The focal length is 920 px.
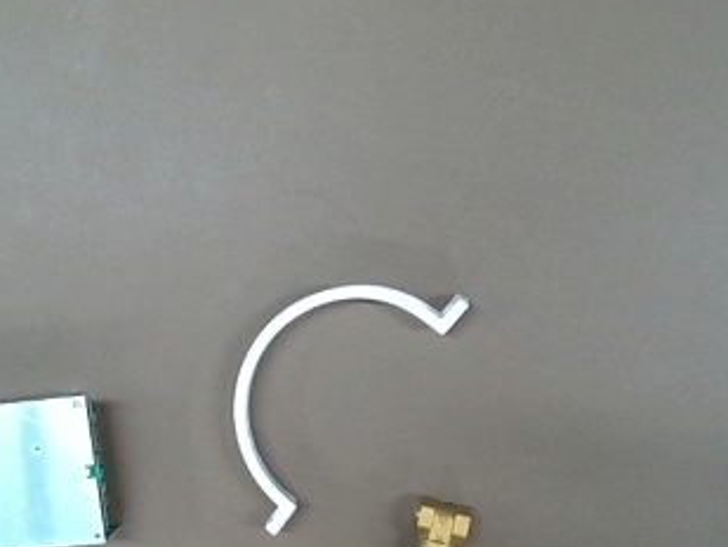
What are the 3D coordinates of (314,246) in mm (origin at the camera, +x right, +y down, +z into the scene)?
(-34, -16, 610)

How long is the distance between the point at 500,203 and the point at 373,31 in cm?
13.7

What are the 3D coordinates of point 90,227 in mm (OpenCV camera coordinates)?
(-182, -30, 606)

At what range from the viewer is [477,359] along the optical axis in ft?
2.008

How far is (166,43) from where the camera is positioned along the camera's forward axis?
60.7 centimetres

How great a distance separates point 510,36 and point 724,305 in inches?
8.78

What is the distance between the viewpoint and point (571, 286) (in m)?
0.614

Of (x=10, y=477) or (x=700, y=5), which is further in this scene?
(x=700, y=5)

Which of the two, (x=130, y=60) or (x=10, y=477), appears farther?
(x=130, y=60)

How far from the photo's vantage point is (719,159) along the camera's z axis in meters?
0.616

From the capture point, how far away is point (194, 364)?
0.608 m

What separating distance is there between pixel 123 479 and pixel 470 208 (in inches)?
11.64

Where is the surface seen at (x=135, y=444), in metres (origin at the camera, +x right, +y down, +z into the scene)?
(-0.157, 0.117, 0.607)

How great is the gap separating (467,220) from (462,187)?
0.070 ft

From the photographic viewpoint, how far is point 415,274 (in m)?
0.611

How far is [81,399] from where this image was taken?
57.0 cm

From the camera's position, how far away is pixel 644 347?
615mm

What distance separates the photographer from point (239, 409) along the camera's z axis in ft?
1.925

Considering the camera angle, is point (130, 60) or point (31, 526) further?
point (130, 60)

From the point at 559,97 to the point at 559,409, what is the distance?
0.201 metres

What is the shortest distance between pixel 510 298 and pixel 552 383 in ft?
0.208
